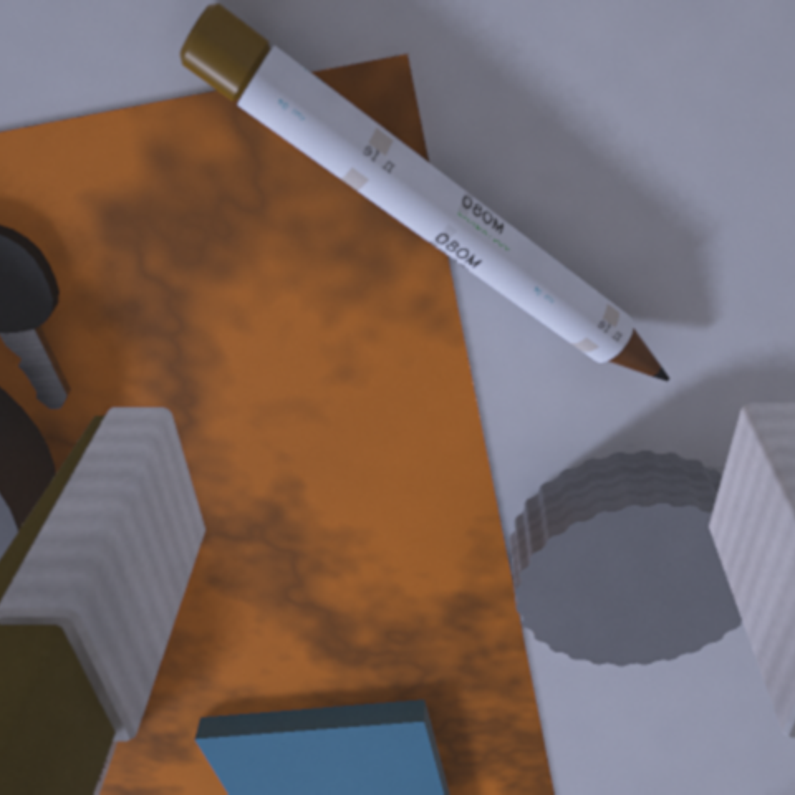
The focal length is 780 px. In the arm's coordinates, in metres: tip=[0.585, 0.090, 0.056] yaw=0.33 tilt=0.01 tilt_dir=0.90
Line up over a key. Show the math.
Key: pixel (2, 295)
Spot straight below the gripper: (452, 258)
Gap right in the picture ≈ -0.083 m
Gap up in the picture ≈ -0.004 m
Picture right, in the arm's axes = (cos(yaw), sin(yaw)) = (cos(0.33), sin(0.33)) = (0.946, 0.324)
Picture up, in the arm's axes = (-sin(yaw), cos(yaw)) = (-0.324, 0.946)
Move = gap right · picture right + gap up · picture up = -0.083 · (0.946, 0.324) + (-0.004) · (-0.324, 0.946) = (-0.077, -0.031) m
New position = tip + move = (0.585, 0.090) + (-0.077, -0.031) = (0.508, 0.059) m
Distance to move = √((-0.077)² + (-0.031)²) = 0.083 m
Lined up before the move (within 0.02 m)? 0.083 ≥ 0.02, so no
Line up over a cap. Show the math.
Cap: pixel (623, 560)
Spot straight below the gripper: (452, 258)
Gap right in the picture ≈ 0.036 m
Gap up in the picture ≈ -0.065 m
Picture right, in the arm's axes = (cos(yaw), sin(yaw)) = (cos(0.33), sin(0.33)) = (0.946, 0.324)
Picture up, in the arm's axes = (-sin(yaw), cos(yaw)) = (-0.324, 0.946)
Move = gap right · picture right + gap up · picture up = 0.036 · (0.946, 0.324) + (-0.065) · (-0.324, 0.946) = (0.055, -0.050) m
New position = tip + move = (0.585, 0.090) + (0.055, -0.050) = (0.640, 0.040) m
Distance to move = √(0.055² + (-0.050)²) = 0.074 m
Lined up before the move (within 0.02 m)? 0.074 ≥ 0.02, so no
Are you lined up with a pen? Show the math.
Pen: pixel (408, 186)
Spot straight below the gripper: (452, 258)
Gap right in the picture ≈ -0.007 m
Gap up in the picture ≈ 0.018 m
Picture right, in the arm's axes = (cos(yaw), sin(yaw)) = (cos(0.33), sin(0.33)) = (0.946, 0.324)
Picture up, in the arm's axes = (-sin(yaw), cos(yaw)) = (-0.324, 0.946)
Move = gap right · picture right + gap up · picture up = -0.007 · (0.946, 0.324) + 0.018 · (-0.324, 0.946) = (-0.012, 0.015) m
New position = tip + move = (0.585, 0.090) + (-0.012, 0.015) = (0.573, 0.105) m
Distance to move = √((-0.012)² + 0.015²) = 0.019 m
Lined up (within 0.02 m)? 0.019 < 0.02, so yes
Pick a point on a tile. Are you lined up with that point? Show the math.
Tile: pixel (325, 751)
Spot straight below the gripper: (452, 258)
Gap right in the picture ≈ -0.040 m
Gap up in the picture ≈ -0.159 m
Picture right, in the arm's axes = (cos(yaw), sin(yaw)) = (cos(0.33), sin(0.33)) = (0.946, 0.324)
Picture up, in the arm's axes = (-sin(yaw), cos(yaw)) = (-0.324, 0.946)
Move = gap right · picture right + gap up · picture up = -0.040 · (0.946, 0.324) + (-0.159) · (-0.324, 0.946) = (0.014, -0.163) m
New position = tip + move = (0.585, 0.090) + (0.014, -0.163) = (0.599, -0.073) m
Distance to move = √(0.014² + (-0.163)²) = 0.164 m
Lined up (within 0.02 m)? 0.164 ≥ 0.02, so no
